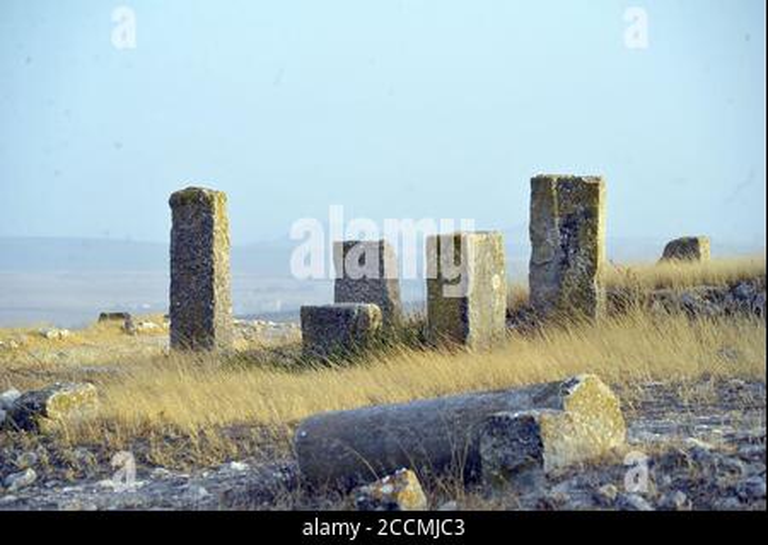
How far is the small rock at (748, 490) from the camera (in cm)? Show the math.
Edge pixels: (735, 489), (765, 489)
Actual size ≈ 16.2 cm
Apparent size = 765 - 735 = 30 px
Focal length ≈ 2080 px
Depth = focal length * actual size / apparent size = 2080 * 16.2 / 30 = 1123.2 cm
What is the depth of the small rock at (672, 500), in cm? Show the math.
Edge pixels: (658, 501), (690, 501)
Actual size ≈ 17.3 cm
Apparent size = 690 - 658 = 32 px
Depth = focal length * actual size / apparent size = 2080 * 17.3 / 32 = 1124.5 cm
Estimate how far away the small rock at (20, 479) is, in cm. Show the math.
Edge pixels: (4, 485), (37, 474)
Actual size ≈ 26.9 cm
Apparent size = sqrt((37 - 4)^2 + (485 - 474)^2) = 35 px
Depth = focal length * actual size / apparent size = 2080 * 26.9 / 35 = 1598.6 cm
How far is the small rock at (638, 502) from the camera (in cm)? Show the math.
Edge pixels: (617, 501), (650, 503)
Actual size ≈ 18.3 cm
Apparent size = sqrt((650 - 617)^2 + (503 - 501)^2) = 33 px
Depth = focal length * actual size / apparent size = 2080 * 18.3 / 33 = 1153.5 cm
